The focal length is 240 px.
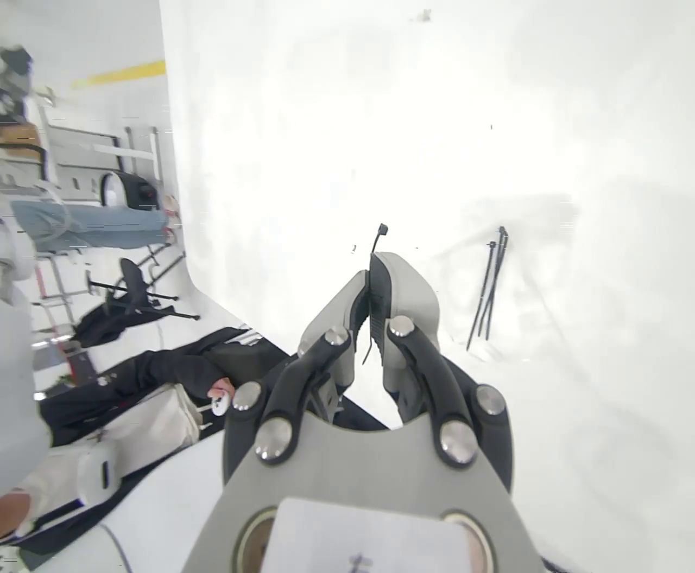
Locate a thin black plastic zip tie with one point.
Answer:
(383, 229)

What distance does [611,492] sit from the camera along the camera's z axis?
178 mm

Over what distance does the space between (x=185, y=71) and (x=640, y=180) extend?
2.028ft

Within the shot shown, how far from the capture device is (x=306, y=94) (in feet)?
0.910

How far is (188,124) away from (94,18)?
3821 millimetres

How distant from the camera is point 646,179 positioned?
5.61 inches

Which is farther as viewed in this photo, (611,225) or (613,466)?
(613,466)

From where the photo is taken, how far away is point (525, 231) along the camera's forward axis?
181mm

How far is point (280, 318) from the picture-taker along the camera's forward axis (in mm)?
385

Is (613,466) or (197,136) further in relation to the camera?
(197,136)

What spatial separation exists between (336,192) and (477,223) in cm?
15.7

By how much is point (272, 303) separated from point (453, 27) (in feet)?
1.269

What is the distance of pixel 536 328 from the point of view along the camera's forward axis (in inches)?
7.38

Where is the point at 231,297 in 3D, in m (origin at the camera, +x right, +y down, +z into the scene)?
(-0.264, 0.056, 0.465)

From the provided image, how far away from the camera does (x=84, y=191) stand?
239.9 centimetres

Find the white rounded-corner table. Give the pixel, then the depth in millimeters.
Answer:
(326, 108), 265 millimeters

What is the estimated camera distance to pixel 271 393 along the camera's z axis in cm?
7.0

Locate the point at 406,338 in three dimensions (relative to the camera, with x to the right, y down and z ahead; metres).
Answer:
(0.013, 0.024, 0.084)

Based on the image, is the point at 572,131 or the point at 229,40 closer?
the point at 572,131
